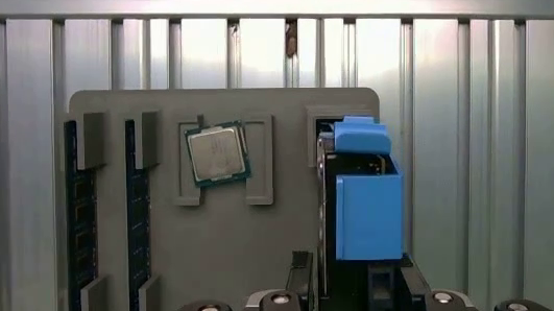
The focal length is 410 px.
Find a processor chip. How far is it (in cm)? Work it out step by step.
Location: (216, 146)
Opposite edges: (213, 126), (223, 182)
Span in the image = sqrt((223 - 213)^2 + (182 - 126)^2) = 57 px
Actual span ≈ 3.6 cm
Depth = focal length * actual span / span in the image = 410 * 3.6 / 57 = 25.9 cm
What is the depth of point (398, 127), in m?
0.29
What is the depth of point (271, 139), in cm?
26.9
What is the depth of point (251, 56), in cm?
28.4
